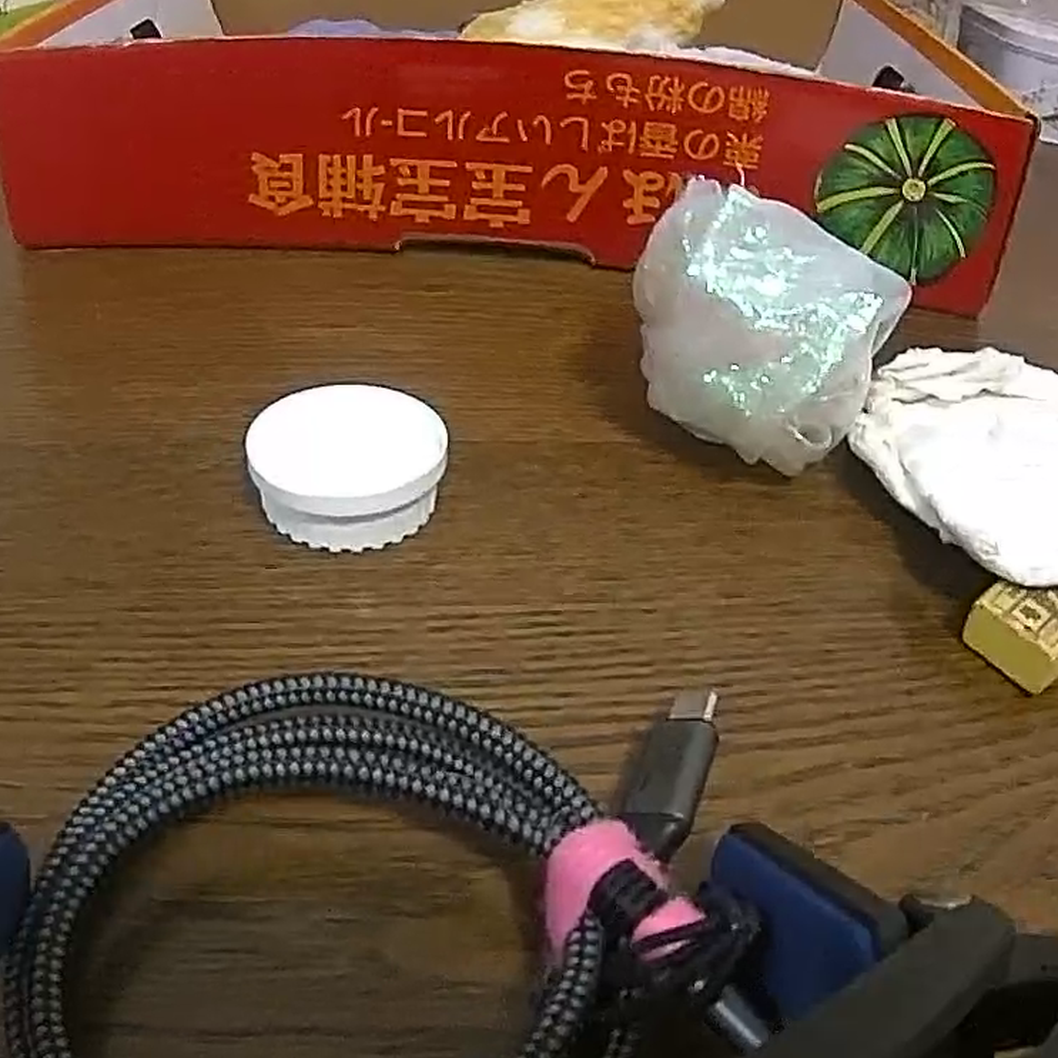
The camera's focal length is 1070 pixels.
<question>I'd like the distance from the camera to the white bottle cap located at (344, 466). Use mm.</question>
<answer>Somewhere near 207 mm.</answer>
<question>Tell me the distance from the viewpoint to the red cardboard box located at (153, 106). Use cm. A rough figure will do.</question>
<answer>Around 29 cm.</answer>
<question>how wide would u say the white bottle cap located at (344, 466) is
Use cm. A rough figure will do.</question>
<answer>Best guess: 4 cm.</answer>
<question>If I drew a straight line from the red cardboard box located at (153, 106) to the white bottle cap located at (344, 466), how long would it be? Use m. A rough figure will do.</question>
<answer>0.16 m</answer>
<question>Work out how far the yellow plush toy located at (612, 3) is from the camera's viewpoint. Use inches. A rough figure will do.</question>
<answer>Estimated at 13 in.</answer>
